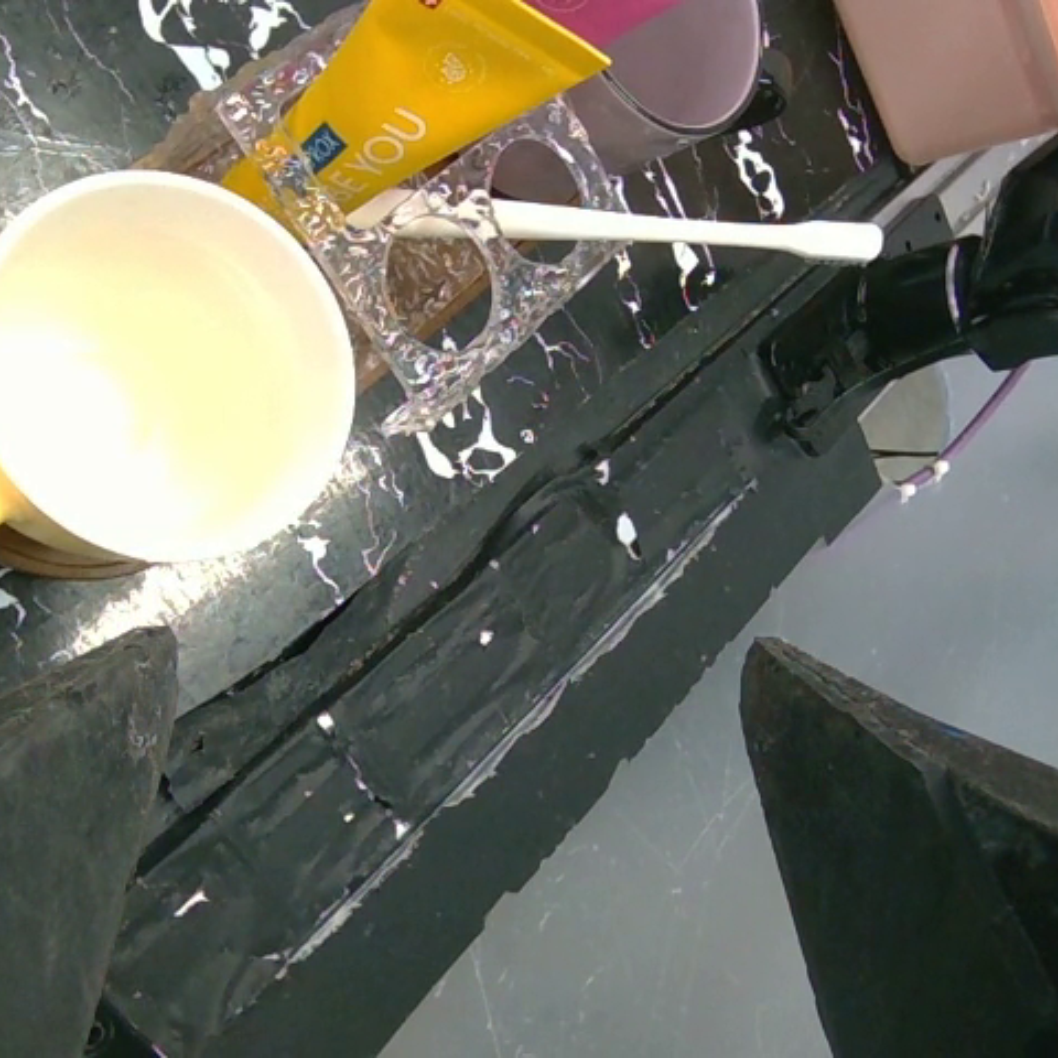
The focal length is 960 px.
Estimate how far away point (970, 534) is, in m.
0.609
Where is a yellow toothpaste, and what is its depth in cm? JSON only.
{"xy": [444, 67], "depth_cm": 20.1}
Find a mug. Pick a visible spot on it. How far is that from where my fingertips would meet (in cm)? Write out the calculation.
Where the fingertips would meet: pixel (454, 652), depth ≈ 14.9 cm
Mug: pixel (146, 386), depth ≈ 20.3 cm
Ahead = object depth - fingertip depth = 20.3 - 14.9 = 5.4 cm
Right of the fingertips ≈ -6.7 cm
Down from the fingertips ≈ -5.0 cm
Distance = √(ahead² + right² + down²) = √(5.4² + (-6.7)² + (-5.0)²) = 10.0 cm
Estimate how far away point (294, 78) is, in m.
0.231
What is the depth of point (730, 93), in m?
0.320
